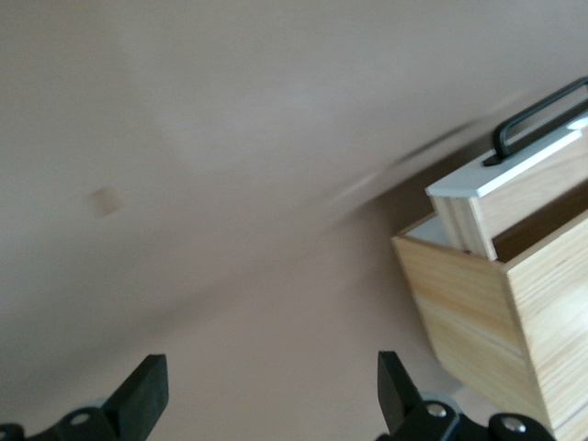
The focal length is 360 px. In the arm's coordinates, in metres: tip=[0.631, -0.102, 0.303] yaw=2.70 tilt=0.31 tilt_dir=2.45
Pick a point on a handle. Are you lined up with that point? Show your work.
Handle: at (503, 149)
Going straight down, the gripper lands at: (216, 237)
Offset right in the image: about 0.285 m
Offset up in the image: about 0.101 m
Image right, in the arm's axes = (cos(yaw), sin(yaw)) = (cos(2.70), sin(2.70)) = (-0.904, 0.427)
Image up, in the arm's axes = (-sin(yaw), cos(yaw)) = (-0.427, -0.904)
Move = offset right * image right + offset up * image up = 0.285 * (-0.904, 0.427) + 0.101 * (-0.427, -0.904) = (-0.301, 0.030) m
Goal = tip + move = (0.631, -0.102) + (-0.301, 0.030) = (0.330, -0.072) m
Length of the move = sqrt((-0.301)^2 + 0.030^2) = 0.302 m
Lined up (within 0.02 m)? 0.302 >= 0.02, so no
